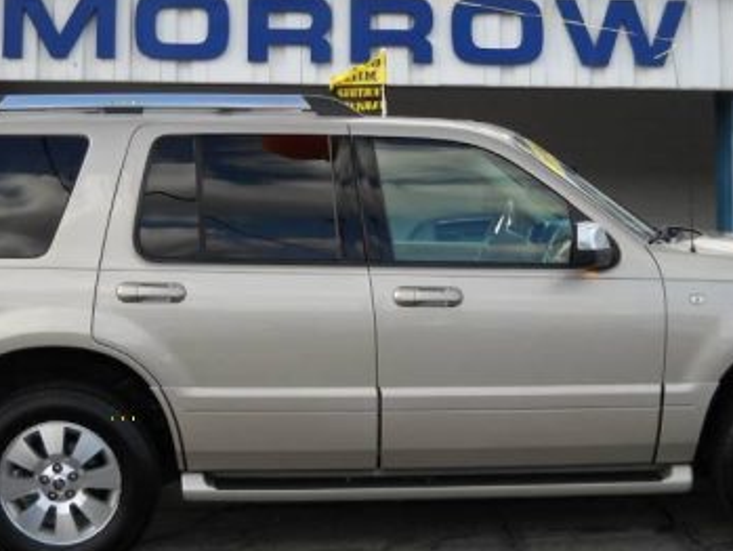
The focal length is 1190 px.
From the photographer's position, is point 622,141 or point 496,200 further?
point 622,141

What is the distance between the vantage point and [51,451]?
4786 millimetres

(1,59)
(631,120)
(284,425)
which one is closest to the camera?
(284,425)

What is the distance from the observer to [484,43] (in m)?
11.3

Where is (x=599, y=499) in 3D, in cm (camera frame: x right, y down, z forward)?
(116, 111, 604)

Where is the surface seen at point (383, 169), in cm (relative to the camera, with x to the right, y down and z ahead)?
(7, -45, 500)

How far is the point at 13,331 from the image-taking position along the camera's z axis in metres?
4.73

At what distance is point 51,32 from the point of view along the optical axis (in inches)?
432

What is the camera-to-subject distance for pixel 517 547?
5.26m

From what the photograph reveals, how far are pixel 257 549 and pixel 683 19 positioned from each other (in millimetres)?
8072

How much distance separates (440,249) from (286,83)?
6669mm

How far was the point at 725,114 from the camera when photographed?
12.2 metres

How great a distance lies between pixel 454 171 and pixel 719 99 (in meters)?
8.17

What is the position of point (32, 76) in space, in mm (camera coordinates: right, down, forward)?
(-3119, -1852, 11024)

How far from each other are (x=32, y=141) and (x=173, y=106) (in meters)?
0.61

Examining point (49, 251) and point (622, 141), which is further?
point (622, 141)

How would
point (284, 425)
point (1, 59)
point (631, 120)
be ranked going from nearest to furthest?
point (284, 425), point (1, 59), point (631, 120)

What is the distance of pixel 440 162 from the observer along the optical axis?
501 cm

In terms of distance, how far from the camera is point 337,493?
4.89 m

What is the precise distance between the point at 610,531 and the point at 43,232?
9.33ft

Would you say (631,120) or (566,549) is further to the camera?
(631,120)

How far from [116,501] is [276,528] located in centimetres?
99

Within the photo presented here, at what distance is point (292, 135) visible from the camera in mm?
5008
